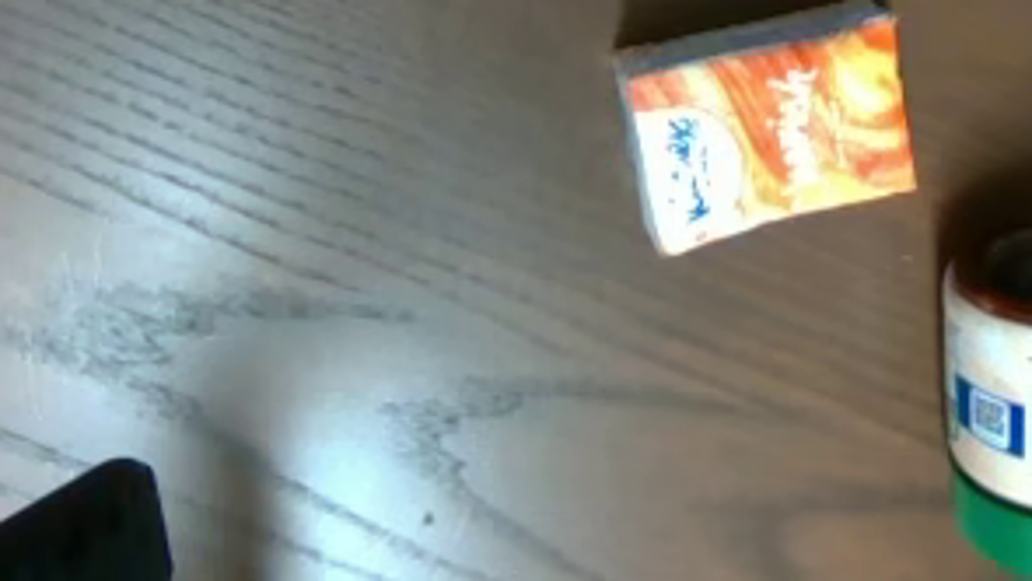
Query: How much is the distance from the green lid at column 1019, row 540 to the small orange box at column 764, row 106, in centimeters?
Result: 14.7cm
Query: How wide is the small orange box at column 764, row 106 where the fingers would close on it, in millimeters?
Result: 71mm
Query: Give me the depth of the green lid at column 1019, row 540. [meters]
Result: 0.321m
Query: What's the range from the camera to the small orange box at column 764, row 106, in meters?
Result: 0.293m
